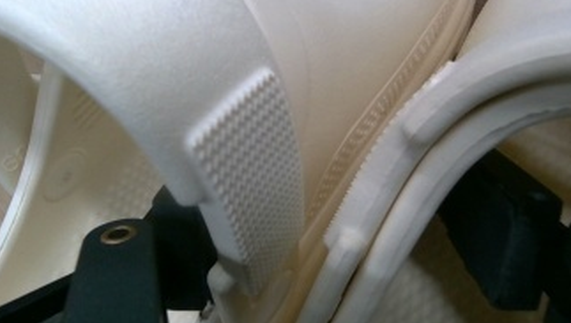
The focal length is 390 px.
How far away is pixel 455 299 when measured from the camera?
0.12 metres

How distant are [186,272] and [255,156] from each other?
0.04 metres

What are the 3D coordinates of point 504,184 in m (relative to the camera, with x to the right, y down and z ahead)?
(0.043, 0.004, 0.072)

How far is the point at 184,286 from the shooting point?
7.4 centimetres

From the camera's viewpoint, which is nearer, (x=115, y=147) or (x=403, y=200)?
(x=403, y=200)

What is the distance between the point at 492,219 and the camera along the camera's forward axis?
2.96 inches

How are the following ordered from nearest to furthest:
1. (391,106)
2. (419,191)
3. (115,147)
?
(419,191)
(391,106)
(115,147)

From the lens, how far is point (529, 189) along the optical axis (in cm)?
7.0

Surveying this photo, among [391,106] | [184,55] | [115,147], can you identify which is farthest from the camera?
[115,147]

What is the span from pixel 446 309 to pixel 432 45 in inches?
3.34

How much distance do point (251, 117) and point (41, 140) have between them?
0.305ft

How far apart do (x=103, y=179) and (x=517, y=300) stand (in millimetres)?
126

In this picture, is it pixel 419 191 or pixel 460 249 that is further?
pixel 460 249

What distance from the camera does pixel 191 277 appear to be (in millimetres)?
73

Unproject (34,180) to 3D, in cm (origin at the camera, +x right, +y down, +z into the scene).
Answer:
(-7.1, 0.5, 11.2)

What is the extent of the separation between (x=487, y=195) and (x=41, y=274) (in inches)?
4.77

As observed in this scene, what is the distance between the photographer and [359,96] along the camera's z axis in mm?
93

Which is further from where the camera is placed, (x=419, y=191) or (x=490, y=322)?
(x=490, y=322)

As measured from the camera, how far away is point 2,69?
0.304 feet

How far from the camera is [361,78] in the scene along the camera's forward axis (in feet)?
0.30

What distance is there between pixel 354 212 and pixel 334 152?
2.2 cm

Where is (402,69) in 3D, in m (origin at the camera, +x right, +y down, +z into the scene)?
(0.027, -0.021, 0.087)

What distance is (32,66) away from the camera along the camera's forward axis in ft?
0.32
